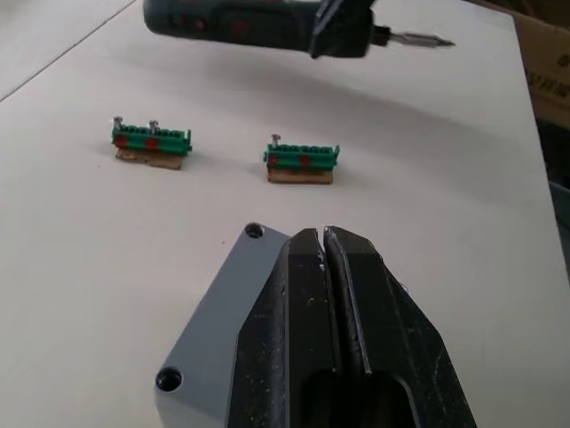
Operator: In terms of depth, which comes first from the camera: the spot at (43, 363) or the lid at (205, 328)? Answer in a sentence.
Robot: The nearer one is the lid at (205, 328).
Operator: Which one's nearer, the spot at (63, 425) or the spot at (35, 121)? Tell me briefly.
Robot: The spot at (63, 425), by the look of it.
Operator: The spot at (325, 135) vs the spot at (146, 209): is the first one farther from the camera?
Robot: yes
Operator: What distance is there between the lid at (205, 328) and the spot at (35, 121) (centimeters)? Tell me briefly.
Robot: ~21.2 centimeters
